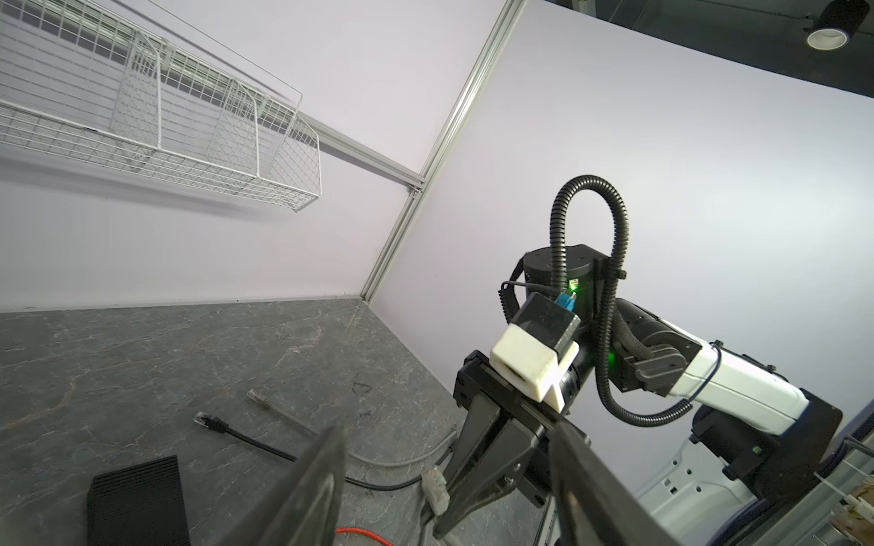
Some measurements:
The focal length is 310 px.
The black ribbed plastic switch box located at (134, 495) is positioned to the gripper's left.
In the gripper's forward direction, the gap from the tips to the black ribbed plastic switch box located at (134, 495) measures 127 mm.
